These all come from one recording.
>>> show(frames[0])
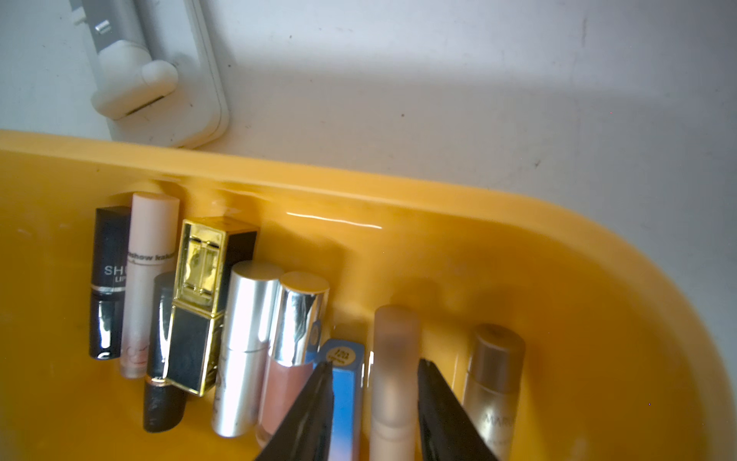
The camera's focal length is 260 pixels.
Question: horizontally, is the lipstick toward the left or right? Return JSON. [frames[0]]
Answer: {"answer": "left"}

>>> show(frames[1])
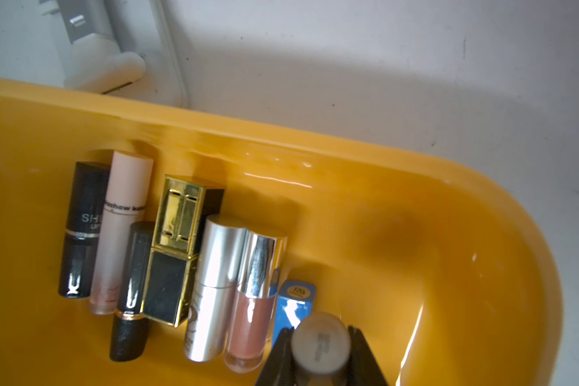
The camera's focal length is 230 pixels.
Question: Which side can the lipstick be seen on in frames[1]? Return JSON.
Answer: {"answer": "left"}

